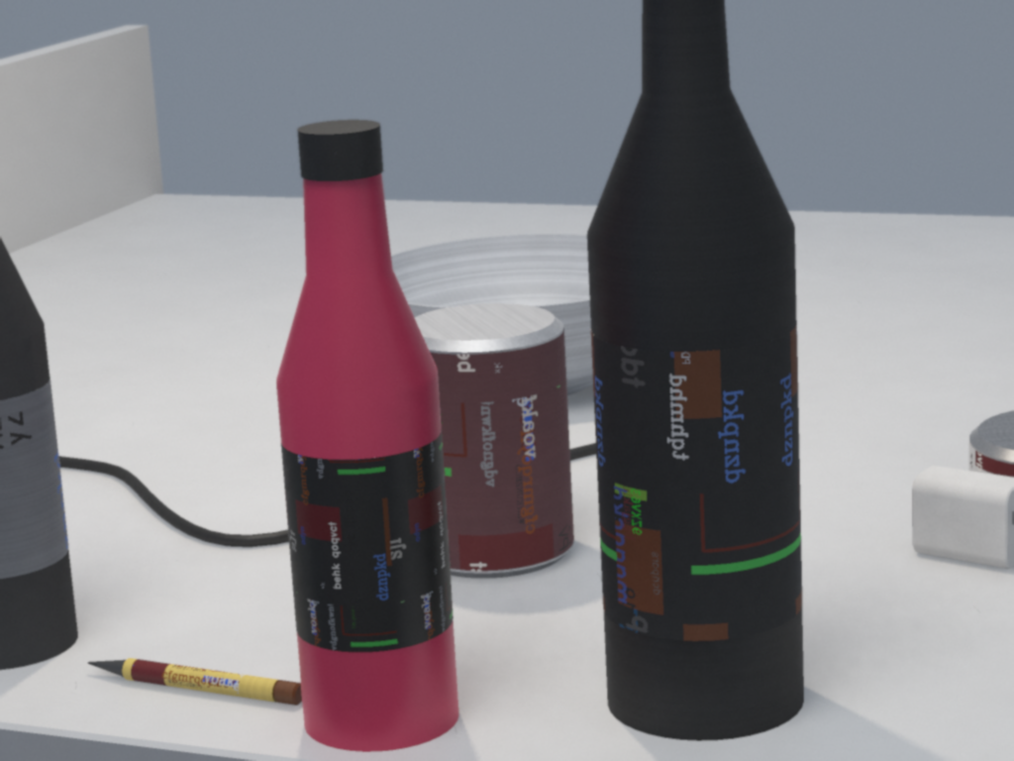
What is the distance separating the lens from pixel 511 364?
1.022 metres

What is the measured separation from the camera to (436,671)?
883 millimetres

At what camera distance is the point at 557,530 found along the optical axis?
3.464ft

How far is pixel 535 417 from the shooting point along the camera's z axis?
40.69 inches

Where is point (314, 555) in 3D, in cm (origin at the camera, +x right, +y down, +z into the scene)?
(-7.1, 6.4, 86.5)

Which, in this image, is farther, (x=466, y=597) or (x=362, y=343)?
(x=466, y=597)

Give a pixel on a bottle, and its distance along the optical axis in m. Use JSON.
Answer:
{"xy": [363, 469], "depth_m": 0.850}

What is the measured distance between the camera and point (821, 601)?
3.288 feet

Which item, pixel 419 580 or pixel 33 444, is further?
pixel 33 444

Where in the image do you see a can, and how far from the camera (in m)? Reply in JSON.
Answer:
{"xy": [503, 436], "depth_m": 1.029}

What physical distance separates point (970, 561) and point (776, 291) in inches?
9.80

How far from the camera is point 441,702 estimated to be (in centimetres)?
88.8

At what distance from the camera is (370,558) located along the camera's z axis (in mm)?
859

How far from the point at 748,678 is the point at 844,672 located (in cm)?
7.4

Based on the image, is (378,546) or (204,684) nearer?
(378,546)

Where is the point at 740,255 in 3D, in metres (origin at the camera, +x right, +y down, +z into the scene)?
(0.082, -0.044, 0.827)

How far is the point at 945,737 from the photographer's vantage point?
0.866m

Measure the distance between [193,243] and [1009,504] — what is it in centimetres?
89.5

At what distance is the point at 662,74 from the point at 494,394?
23.2cm
